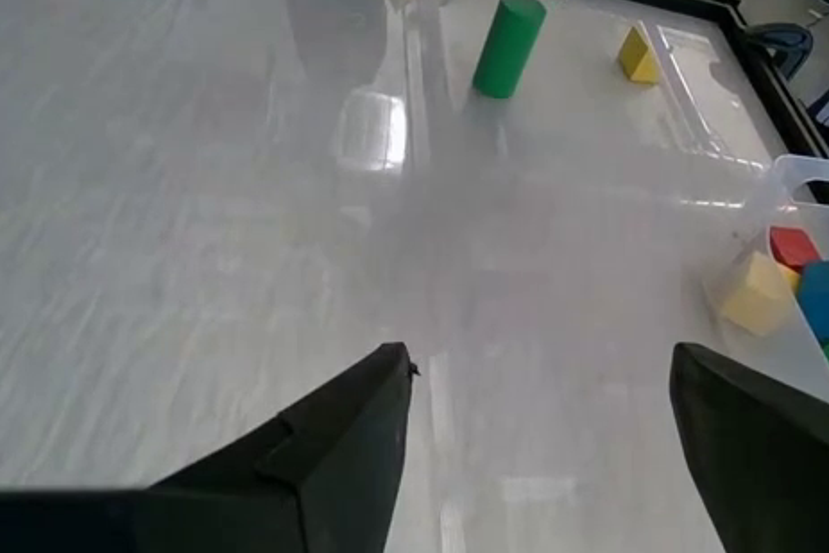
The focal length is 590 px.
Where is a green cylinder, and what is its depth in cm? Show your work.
Position in the image: (518, 20)
Edge pixels: (488, 38), (528, 52)
Size in pixels = √((528 - 488)² + (52 - 38)²) = 42 px
Real size ≈ 2.8 cm
Depth = focal length × real size / size in pixels = 590 × 2.8 / 42 = 39.3 cm
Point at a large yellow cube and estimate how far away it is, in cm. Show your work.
Position in the image: (756, 305)
Edge pixels: (742, 326), (778, 266)
Size in pixels = √((778 - 742)² + (326 - 266)²) = 70 px
Real size ≈ 3.8 cm
Depth = focal length × real size / size in pixels = 590 × 3.8 / 70 = 32.0 cm
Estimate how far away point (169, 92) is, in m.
0.323
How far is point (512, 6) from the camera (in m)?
0.364
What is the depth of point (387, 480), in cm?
9.0
